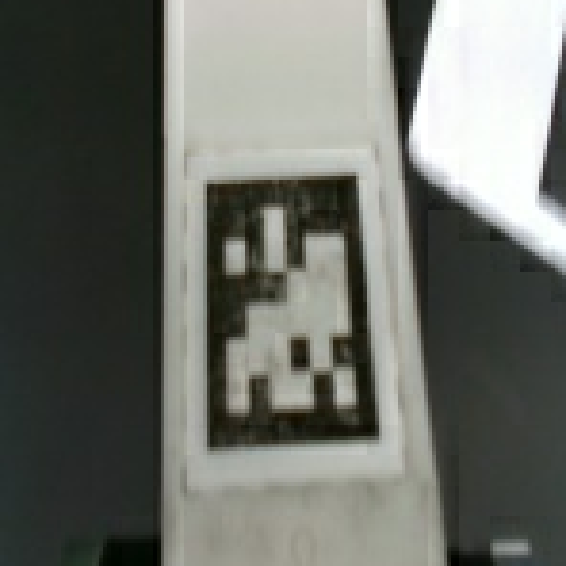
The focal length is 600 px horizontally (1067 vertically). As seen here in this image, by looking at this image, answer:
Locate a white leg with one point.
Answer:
(284, 265)

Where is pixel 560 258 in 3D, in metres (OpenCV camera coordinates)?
(0.108, -0.006, 0.243)

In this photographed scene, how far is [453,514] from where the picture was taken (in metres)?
0.231

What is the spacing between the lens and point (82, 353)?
213 mm

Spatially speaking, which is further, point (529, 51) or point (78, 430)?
point (529, 51)

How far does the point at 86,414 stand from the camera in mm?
212

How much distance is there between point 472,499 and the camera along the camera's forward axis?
0.762 ft

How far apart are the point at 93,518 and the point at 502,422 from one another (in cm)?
15.3

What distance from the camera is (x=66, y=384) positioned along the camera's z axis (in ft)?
0.693

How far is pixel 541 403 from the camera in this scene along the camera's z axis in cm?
23.9

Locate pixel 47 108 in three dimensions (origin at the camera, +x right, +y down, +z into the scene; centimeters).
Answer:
(-8.5, -3.6, 21.5)

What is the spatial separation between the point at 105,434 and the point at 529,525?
0.159m

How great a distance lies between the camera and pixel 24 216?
8.33 inches

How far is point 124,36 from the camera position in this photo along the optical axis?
8.67 inches

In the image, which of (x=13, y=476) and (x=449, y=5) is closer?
(x=13, y=476)

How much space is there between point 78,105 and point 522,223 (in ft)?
0.562

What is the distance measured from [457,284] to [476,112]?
1.54 inches
